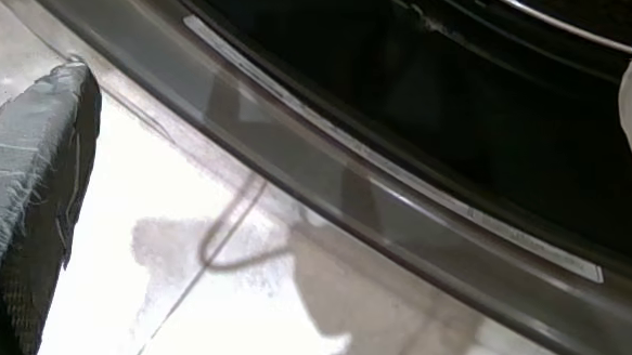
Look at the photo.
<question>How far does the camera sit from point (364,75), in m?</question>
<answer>approximately 0.369 m</answer>
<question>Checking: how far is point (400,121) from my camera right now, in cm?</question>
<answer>approximately 36.8 cm</answer>
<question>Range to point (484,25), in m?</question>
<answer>approximately 0.396 m</answer>
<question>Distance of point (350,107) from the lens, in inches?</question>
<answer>approximately 14.2 in</answer>
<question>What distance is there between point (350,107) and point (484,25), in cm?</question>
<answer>approximately 10.0 cm</answer>
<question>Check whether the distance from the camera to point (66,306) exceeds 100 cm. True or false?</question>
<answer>false</answer>
